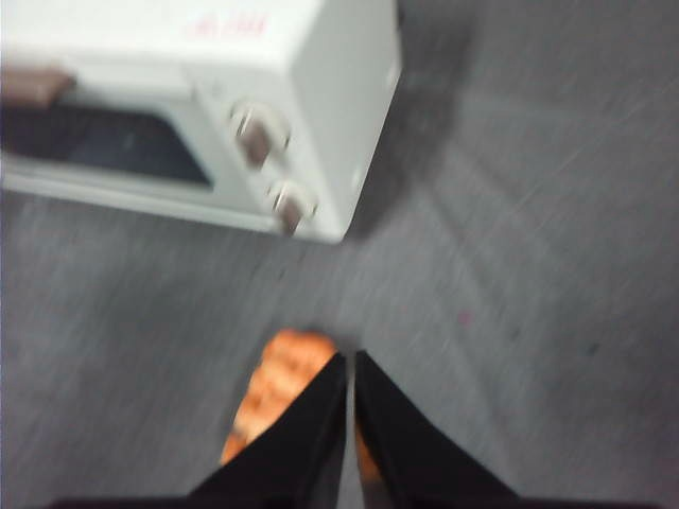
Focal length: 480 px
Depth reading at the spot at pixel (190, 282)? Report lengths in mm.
around 425 mm
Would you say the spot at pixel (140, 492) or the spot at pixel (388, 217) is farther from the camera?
the spot at pixel (388, 217)
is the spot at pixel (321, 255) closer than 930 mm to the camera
yes
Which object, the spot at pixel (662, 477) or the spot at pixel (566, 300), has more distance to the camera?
the spot at pixel (566, 300)
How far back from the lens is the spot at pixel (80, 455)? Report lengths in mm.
around 362 mm
